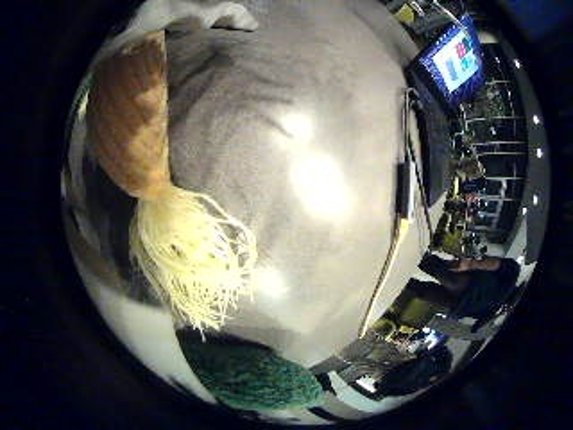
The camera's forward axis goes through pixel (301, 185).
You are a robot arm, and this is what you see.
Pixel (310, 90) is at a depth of 87 mm.
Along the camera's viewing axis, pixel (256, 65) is 69 mm out.
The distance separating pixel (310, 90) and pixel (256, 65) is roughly 42 mm.
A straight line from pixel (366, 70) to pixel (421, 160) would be 161 mm long.
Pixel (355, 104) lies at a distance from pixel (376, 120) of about 32 mm.
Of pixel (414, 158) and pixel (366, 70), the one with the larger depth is pixel (414, 158).
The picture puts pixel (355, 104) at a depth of 106 mm.
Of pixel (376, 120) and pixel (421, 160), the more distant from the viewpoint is pixel (421, 160).
